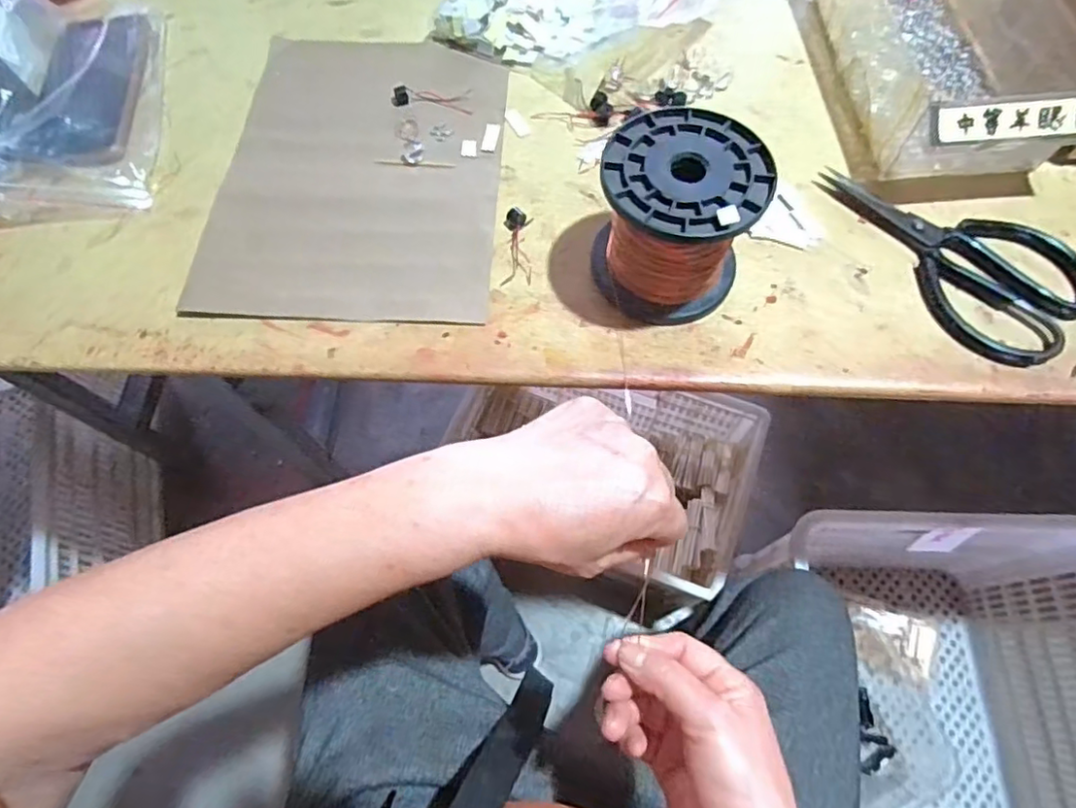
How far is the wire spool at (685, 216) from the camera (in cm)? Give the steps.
Edges: (683, 106), (683, 324)
Physical size ≈ 13.5 cm
Size in the image = 324 − 106 = 218 px
Focal length ≈ 600 px
Depth = focal length × physical size / size in the image = 600 × 13.5 / 218 = 37.2 cm
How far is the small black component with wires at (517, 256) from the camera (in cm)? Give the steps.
Edges: (514, 206), (511, 280)
Physical size ≈ 5.2 cm
Size in the image = √((514 − 511)² + (280 − 206)²) = 74 px
Depth = focal length × physical size / size in the image = 600 × 5.2 / 74 = 42.2 cm
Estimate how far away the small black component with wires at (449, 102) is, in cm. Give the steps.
Edges: (391, 103), (472, 111)
Physical size ≈ 6.5 cm
Size in the image = √((472 − 391)² + (111 − 103)²) = 81 px
Depth = focal length × physical size / size in the image = 600 × 6.5 / 81 = 48.1 cm
